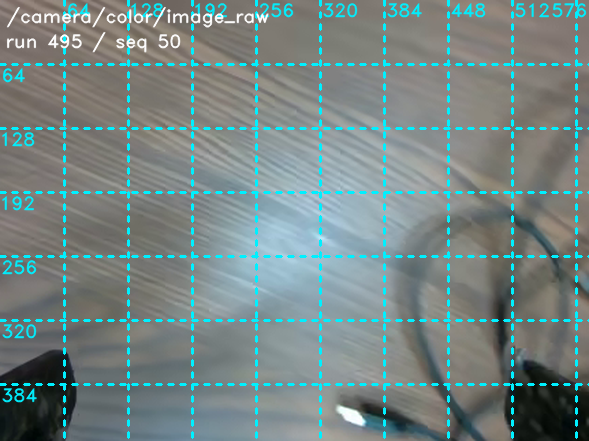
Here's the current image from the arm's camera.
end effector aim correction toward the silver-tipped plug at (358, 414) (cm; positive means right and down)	4, 15
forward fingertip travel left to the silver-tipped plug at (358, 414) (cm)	12
